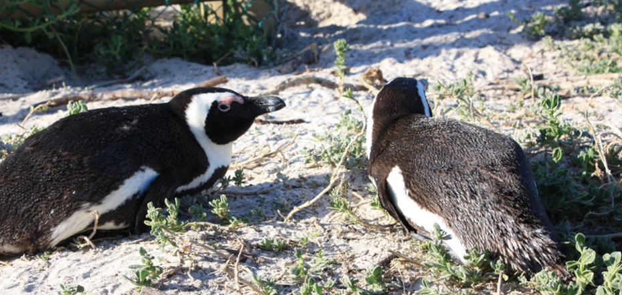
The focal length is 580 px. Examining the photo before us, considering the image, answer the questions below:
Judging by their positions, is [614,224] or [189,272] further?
[614,224]

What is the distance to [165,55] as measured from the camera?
4997 millimetres

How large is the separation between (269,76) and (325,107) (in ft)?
2.76

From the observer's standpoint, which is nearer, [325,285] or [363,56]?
[325,285]

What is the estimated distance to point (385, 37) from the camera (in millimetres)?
5386

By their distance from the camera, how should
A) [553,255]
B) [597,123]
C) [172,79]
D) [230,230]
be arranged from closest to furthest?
[553,255] < [230,230] < [597,123] < [172,79]

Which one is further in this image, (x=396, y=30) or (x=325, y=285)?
(x=396, y=30)

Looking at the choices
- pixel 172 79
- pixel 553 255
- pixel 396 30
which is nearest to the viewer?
pixel 553 255

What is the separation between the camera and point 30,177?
226cm

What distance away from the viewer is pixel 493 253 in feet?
6.82

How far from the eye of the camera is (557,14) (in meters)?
5.26

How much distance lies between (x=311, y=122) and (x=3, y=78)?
2606mm

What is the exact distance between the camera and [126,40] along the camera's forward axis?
476cm

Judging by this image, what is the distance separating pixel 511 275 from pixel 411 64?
2.93m

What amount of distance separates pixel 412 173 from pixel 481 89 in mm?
2172

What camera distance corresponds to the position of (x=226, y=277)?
2.14m

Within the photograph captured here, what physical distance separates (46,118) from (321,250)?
2526 millimetres

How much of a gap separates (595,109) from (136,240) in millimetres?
3002

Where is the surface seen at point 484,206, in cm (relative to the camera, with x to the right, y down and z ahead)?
(63, 21, 211)

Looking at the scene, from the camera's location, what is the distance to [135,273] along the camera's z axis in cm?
208

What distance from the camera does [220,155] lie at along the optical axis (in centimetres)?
279

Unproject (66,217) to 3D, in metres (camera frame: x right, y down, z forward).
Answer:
(-0.98, 0.28, 2.26)

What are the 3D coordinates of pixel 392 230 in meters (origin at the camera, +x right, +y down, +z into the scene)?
(0.36, 0.37, 2.57)
